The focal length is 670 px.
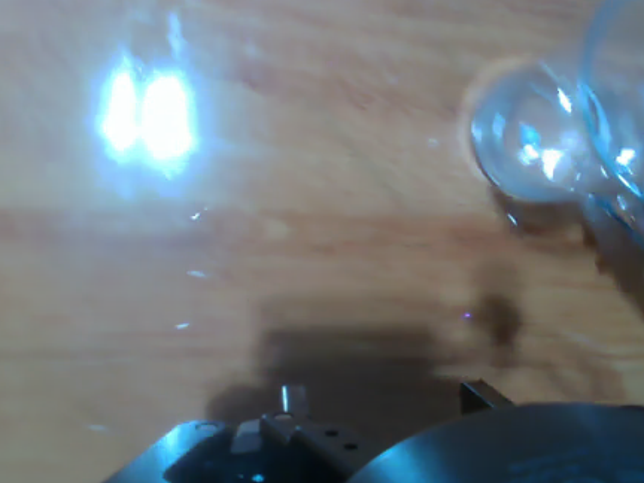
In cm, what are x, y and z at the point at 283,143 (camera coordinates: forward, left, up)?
(36.9, 2.1, 5.4)

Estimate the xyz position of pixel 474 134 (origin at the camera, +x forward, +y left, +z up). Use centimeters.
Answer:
(38.8, -8.6, 6.0)

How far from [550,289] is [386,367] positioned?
0.105 m

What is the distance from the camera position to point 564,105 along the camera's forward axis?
39.6 centimetres

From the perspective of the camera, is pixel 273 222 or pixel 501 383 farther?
pixel 501 383

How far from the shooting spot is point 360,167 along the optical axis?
0.377 m

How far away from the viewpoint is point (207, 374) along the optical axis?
36.6 centimetres

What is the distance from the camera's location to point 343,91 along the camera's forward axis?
374 millimetres

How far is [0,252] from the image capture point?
345 millimetres

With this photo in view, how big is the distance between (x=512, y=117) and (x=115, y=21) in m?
0.225

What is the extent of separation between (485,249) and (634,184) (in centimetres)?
9.5

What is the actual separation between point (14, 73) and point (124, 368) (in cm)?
16.7

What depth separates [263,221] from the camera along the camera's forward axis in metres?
0.369

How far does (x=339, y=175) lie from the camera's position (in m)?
0.375

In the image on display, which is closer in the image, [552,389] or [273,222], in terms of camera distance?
[273,222]

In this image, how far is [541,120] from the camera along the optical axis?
1.294 feet

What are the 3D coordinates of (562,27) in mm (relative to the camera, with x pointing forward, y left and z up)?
(395, -135, 121)

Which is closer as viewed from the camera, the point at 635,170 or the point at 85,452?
the point at 85,452

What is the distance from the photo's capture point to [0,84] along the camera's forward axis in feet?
1.123

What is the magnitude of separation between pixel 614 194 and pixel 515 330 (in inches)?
3.81

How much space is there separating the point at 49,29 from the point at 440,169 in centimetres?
22.4
